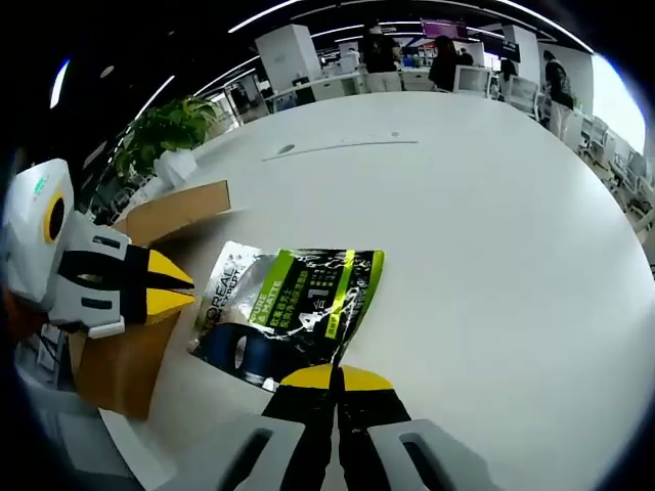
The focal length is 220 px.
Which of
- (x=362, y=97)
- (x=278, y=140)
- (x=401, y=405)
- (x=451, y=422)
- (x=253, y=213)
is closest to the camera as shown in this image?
(x=401, y=405)

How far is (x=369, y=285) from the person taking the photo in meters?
0.15

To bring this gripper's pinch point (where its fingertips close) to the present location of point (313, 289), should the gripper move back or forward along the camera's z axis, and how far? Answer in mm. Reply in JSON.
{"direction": "forward", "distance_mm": 37}

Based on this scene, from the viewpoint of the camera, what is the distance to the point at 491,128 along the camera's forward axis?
296 mm

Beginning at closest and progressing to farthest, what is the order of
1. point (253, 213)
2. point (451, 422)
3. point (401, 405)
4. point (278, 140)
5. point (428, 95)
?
1. point (401, 405)
2. point (451, 422)
3. point (253, 213)
4. point (278, 140)
5. point (428, 95)

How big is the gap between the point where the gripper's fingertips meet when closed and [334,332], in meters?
0.02

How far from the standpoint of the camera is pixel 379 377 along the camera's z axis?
3.42 inches

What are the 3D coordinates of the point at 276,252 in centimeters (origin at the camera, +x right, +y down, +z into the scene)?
(-5.7, -1.1, 20.2)

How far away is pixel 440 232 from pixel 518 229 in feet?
0.28

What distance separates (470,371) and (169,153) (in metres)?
0.81

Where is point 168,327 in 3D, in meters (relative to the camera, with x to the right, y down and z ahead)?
(-0.177, 0.067, 0.170)

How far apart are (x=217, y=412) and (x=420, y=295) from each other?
0.17 metres

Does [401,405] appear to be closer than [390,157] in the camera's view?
Yes

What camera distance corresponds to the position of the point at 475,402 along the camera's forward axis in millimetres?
88

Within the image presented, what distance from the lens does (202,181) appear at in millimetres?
440

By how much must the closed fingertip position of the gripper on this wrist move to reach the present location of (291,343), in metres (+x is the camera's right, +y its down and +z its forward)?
(-0.043, 0.000, 0.015)

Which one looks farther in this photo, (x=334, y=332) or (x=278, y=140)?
(x=278, y=140)

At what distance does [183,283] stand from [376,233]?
0.17 m

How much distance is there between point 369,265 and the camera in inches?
6.51

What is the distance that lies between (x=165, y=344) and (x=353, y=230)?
9.02 inches

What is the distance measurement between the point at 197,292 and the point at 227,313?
0.213 ft

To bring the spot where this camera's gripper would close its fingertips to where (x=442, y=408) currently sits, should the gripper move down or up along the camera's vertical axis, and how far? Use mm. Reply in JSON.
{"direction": "down", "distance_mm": 27}

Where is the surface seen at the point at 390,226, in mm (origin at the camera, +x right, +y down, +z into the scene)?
(48, -33, 187)

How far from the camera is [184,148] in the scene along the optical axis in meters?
0.50

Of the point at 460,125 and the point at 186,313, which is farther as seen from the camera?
the point at 460,125

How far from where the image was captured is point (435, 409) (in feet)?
0.31

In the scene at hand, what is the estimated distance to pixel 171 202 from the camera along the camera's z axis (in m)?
0.17
